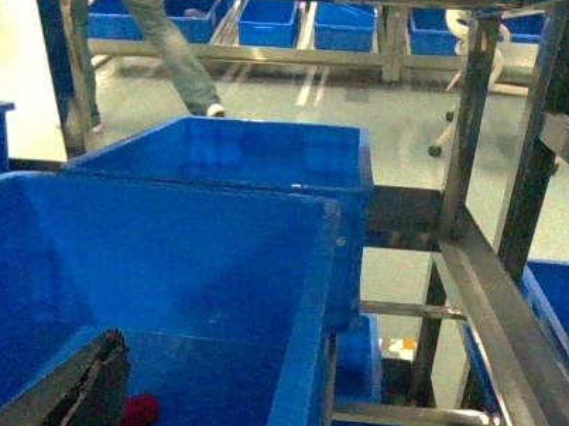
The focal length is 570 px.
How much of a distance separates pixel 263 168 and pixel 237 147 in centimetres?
5.8

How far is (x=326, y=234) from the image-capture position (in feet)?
1.442

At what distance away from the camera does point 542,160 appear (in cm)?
87.2

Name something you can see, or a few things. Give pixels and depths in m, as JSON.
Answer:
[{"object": "blue box", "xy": [302, 342], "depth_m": 0.286}, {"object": "red block", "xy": [136, 422], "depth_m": 0.436}, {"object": "shelf rail", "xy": [514, 342], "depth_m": 0.622}]

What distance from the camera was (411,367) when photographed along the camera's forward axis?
1.196 meters

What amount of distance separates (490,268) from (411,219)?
235 millimetres

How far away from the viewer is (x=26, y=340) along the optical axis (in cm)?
56.4

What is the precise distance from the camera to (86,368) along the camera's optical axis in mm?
87

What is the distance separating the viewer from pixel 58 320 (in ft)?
1.953

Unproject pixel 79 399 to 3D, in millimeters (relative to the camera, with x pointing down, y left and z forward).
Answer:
(27, 29, 80)

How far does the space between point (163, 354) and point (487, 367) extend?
13.69 inches

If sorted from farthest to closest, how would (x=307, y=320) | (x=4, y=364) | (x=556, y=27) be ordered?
(x=556, y=27) > (x=4, y=364) > (x=307, y=320)

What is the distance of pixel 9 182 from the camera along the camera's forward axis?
1.783 feet

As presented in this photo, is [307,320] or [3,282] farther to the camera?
[3,282]

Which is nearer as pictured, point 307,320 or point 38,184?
point 307,320

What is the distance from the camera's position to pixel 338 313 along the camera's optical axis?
23.18 inches

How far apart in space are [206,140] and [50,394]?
3.077 feet

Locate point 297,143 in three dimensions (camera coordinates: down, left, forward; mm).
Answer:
(-122, -22, 992)
